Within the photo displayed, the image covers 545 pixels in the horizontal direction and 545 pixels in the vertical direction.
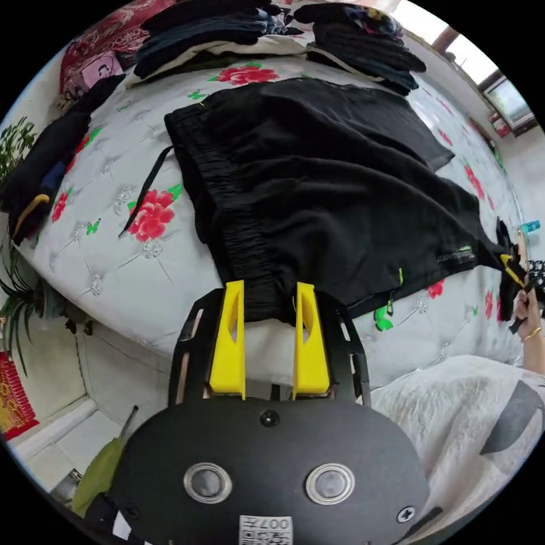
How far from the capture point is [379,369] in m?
0.174

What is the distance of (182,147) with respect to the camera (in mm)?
187

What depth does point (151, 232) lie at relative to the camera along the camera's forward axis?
0.181 m

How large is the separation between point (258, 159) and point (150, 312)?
0.229 metres

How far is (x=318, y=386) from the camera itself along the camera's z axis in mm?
58

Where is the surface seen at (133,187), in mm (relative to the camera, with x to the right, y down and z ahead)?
(-204, -128, 188)

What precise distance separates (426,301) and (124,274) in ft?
1.358

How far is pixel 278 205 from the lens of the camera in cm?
18.4

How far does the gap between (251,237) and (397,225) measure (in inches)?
7.48

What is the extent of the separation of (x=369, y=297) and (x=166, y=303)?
9.22 inches

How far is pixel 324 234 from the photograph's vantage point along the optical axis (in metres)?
0.177

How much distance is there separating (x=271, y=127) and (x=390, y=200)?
187 millimetres

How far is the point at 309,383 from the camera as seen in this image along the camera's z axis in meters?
0.059

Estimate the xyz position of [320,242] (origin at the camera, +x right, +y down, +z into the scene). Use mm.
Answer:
(51, -32, 178)

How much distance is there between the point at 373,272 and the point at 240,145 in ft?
0.763

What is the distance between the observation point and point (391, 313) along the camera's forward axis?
7.22 inches

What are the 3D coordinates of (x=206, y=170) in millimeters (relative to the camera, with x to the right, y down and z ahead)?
(-80, -125, 183)

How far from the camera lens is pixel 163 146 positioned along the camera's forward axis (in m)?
0.197
